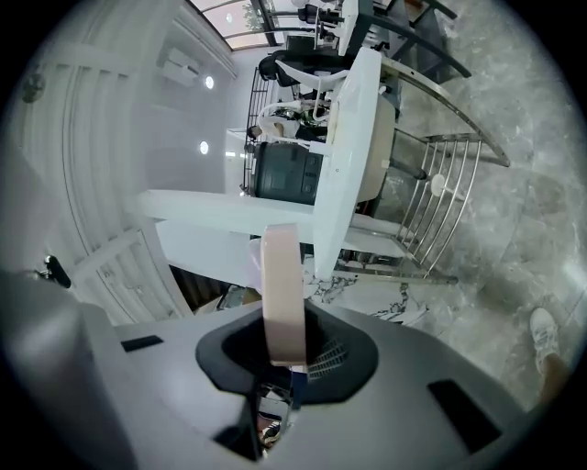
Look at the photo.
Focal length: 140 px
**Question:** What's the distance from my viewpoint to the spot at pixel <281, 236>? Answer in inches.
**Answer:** 3.8 in or so.

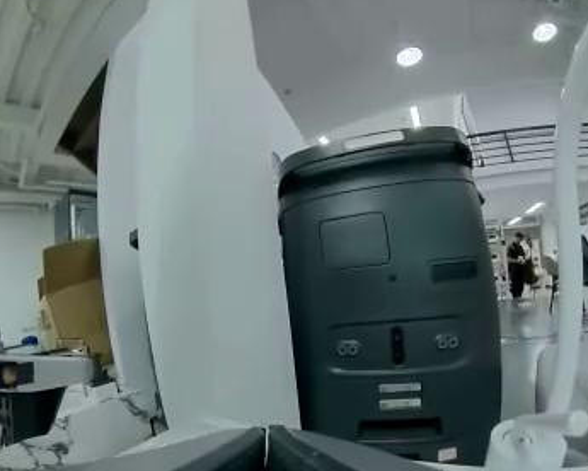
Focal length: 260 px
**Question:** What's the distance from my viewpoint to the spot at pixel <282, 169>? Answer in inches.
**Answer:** 25.7 in or so.

